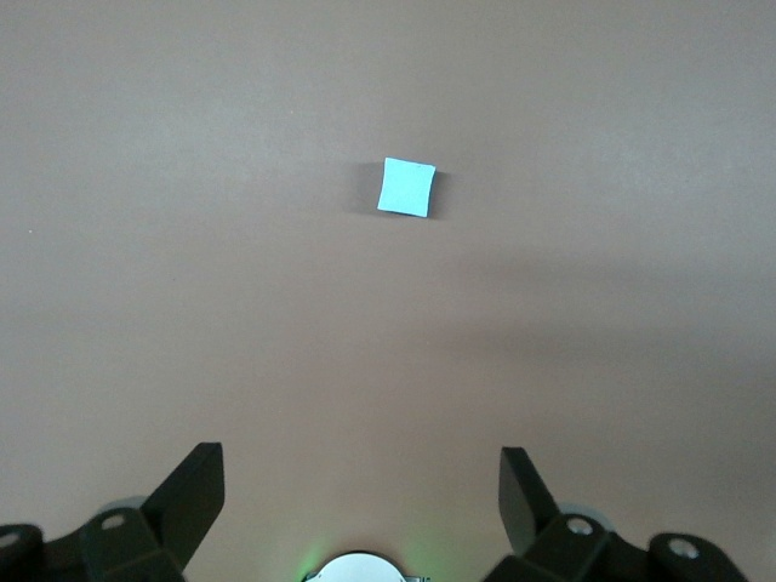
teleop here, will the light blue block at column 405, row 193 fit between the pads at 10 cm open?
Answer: Yes.
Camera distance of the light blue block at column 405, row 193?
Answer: 53.8 cm.
